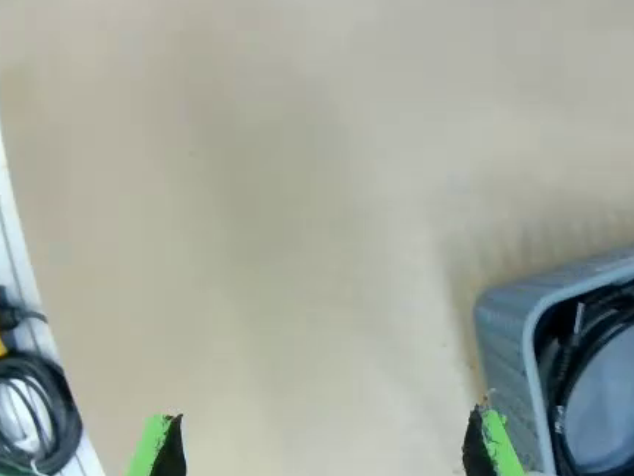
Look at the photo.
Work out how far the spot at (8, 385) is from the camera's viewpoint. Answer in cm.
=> 49.2cm
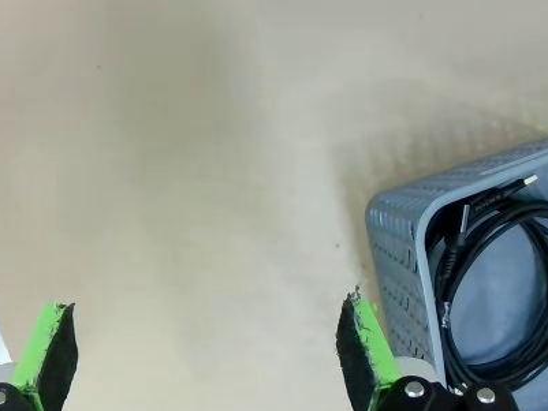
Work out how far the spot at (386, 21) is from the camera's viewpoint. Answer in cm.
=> 35.4cm
